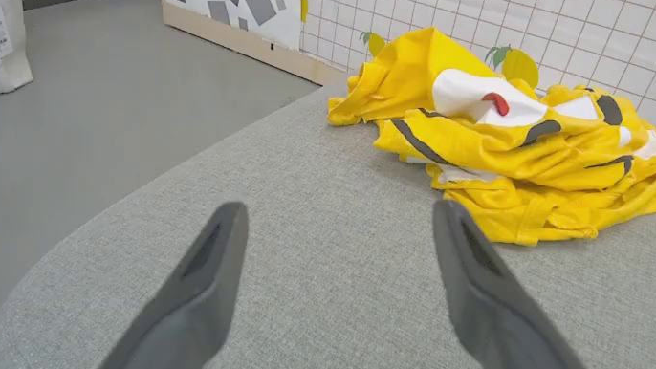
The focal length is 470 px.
### Is it pixel column 163, row 211 or pixel column 125, row 81 that's closer to the camera?
Out of pixel column 163, row 211 and pixel column 125, row 81, closest to the camera is pixel column 163, row 211.

### Tell me the distance from the viewpoint to pixel column 167, row 67.
The estimated depth of pixel column 167, row 67 from the camera is 1.34m.

### Say which is more distant from the camera: pixel column 14, row 97 or pixel column 337, row 103.
Depth comparison of pixel column 14, row 97 and pixel column 337, row 103: the farther is pixel column 14, row 97.

### What is the distance between pixel column 193, row 31 and pixel column 144, row 21, measured point to point?
As the crow flies, pixel column 193, row 31 to pixel column 144, row 21 is 0.27m.

### What's the camera's distance to pixel column 193, row 31?
The picture puts pixel column 193, row 31 at a depth of 1.47m.

### what is distance of pixel column 144, row 21 to the camera
Pixel column 144, row 21 is at a depth of 1.61m.

